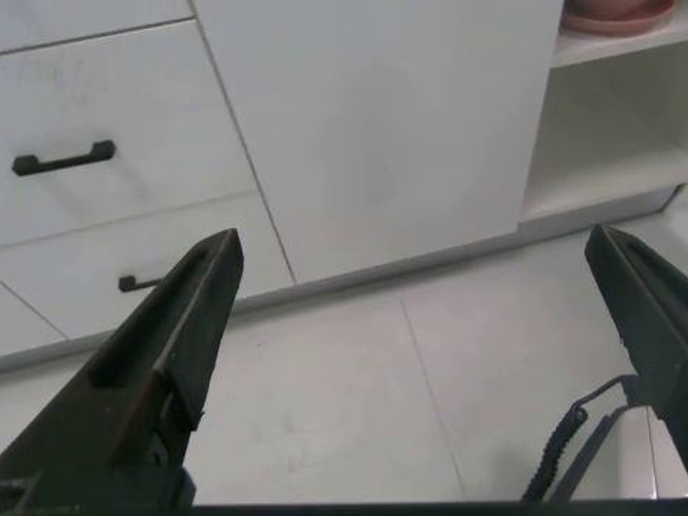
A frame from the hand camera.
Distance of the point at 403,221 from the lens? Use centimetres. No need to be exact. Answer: roughly 70 cm
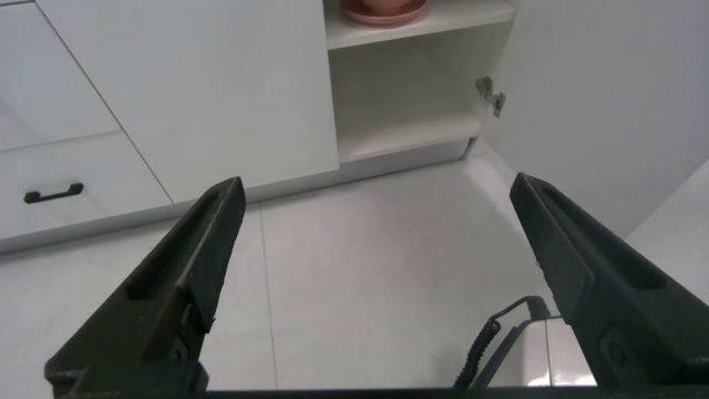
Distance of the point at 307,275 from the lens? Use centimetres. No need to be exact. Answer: roughly 79 cm
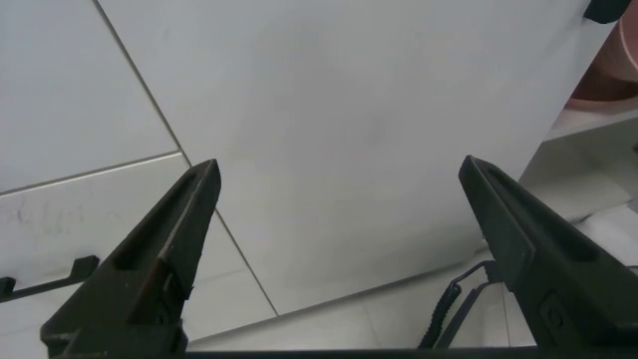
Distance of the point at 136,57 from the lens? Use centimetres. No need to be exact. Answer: roughly 18 cm
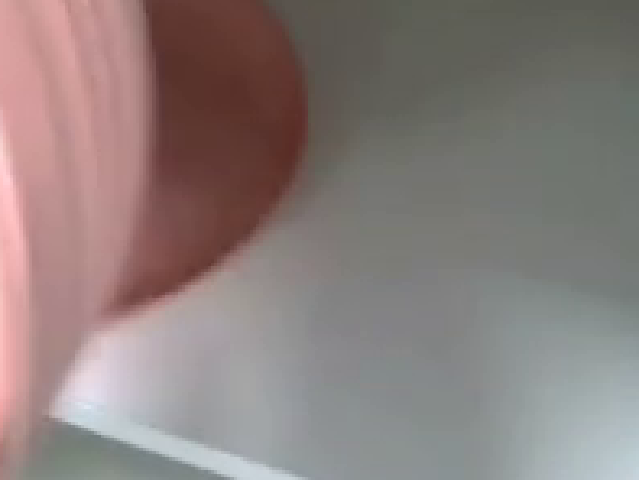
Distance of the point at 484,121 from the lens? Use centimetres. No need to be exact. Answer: roughly 38 cm
